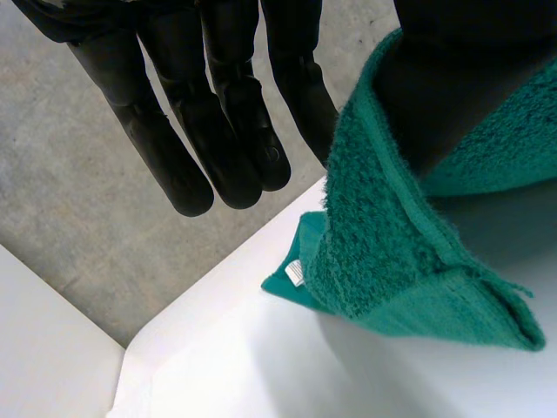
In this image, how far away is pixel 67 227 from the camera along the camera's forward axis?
0.53m

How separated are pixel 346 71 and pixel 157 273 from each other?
0.49 m

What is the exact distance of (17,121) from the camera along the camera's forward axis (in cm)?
47.5

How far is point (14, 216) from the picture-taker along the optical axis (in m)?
0.50

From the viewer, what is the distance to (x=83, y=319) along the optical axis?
0.54m

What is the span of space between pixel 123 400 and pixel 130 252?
0.720 feet

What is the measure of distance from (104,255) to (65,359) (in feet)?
0.53

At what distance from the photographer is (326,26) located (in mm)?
585

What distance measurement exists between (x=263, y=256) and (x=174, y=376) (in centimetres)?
19.9

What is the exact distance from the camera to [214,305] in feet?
1.62

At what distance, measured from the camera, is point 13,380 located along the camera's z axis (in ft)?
1.20

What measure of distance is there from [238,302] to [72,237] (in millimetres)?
289

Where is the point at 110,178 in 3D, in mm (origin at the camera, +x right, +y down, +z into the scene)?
(-262, -53, 529)

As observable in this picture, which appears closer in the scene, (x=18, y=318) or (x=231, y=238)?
(x=18, y=318)

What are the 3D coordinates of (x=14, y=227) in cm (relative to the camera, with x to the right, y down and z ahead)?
(-39.4, 2.4, 50.3)

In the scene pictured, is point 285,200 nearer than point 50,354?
No

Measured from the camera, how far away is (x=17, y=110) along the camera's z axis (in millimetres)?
471

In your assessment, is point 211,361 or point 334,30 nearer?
point 211,361

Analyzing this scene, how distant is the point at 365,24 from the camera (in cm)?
60.3

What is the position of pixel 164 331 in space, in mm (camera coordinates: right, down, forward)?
(-176, 184, 523)

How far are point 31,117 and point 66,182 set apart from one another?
3.89 inches
